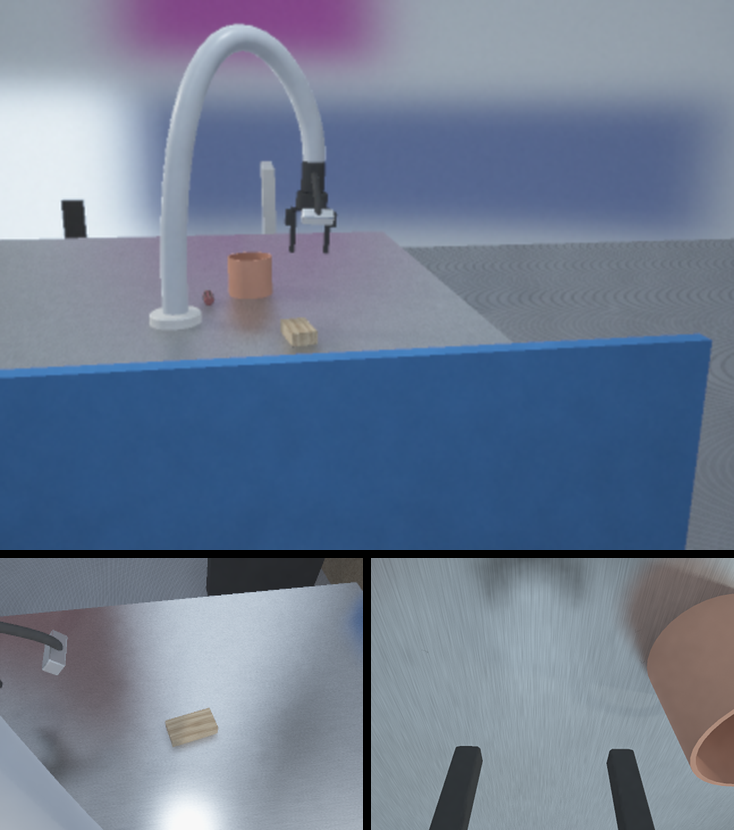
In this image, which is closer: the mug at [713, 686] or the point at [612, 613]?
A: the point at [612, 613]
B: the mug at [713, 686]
B

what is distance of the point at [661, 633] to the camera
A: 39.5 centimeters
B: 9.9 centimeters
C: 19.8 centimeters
C

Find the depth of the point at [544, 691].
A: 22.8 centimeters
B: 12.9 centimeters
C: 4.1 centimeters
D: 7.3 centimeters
A

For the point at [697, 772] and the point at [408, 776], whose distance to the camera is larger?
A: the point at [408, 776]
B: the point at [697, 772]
A

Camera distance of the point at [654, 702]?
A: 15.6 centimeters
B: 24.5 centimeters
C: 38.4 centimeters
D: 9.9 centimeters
B

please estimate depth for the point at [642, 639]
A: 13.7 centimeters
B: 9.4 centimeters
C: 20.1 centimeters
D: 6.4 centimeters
C

